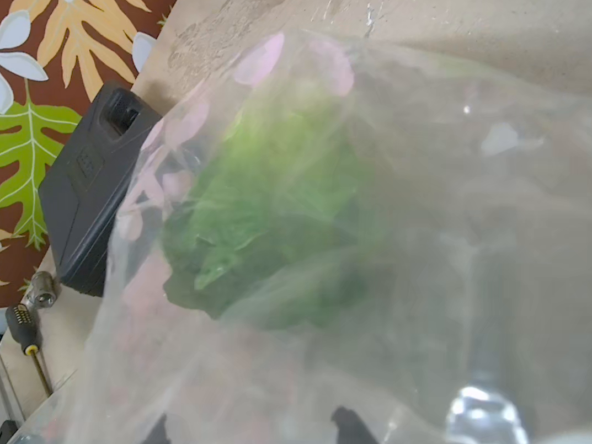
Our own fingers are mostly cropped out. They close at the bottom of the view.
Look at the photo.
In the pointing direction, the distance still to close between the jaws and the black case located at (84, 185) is thirty-three centimetres.
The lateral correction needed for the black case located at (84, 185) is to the left.
